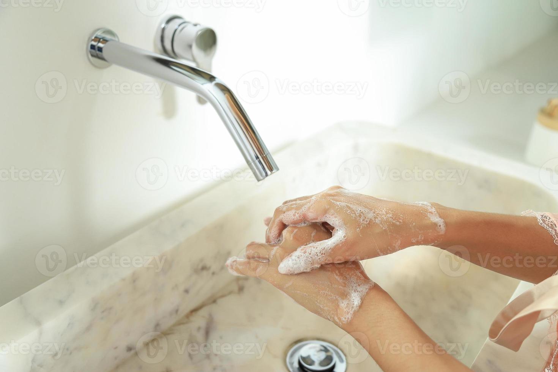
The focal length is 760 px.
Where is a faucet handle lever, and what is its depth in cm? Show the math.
Position in the image: (187, 42)
Edges: (161, 23), (211, 60)
Span in the image = √((211 - 161)² + (60 - 23)²) = 62 px
Physical span ≈ 6.8 cm
Depth = focal length · physical span / span in the image = 760 · 6.8 / 62 = 83.4 cm
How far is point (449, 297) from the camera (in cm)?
100.4
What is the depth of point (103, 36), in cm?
79.1
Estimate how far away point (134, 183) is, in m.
0.907
